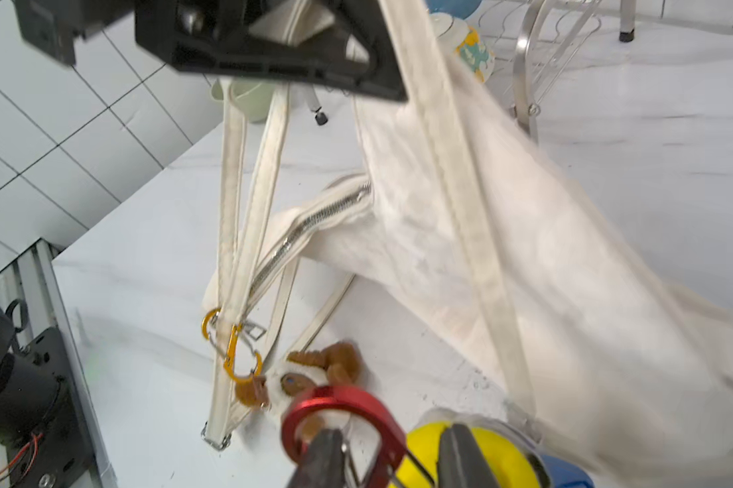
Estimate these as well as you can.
- Tell me the up/down offset of the red carabiner relative to the end effector's line of sight in the wrist image.
- up 1.0 cm
- Relative to my fingertips, how far to the side is the red carabiner?
- left 1.3 cm
